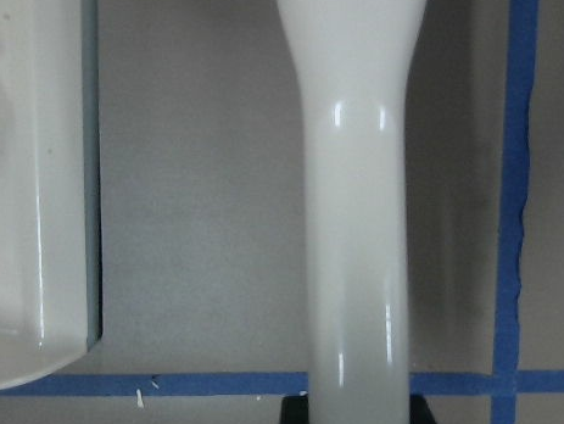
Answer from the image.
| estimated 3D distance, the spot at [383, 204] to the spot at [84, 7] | 15 cm |
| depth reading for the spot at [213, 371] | 23 cm |
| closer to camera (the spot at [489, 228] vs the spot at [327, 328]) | The spot at [327, 328] |
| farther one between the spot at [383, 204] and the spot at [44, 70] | The spot at [44, 70] |
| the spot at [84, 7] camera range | 21 cm |
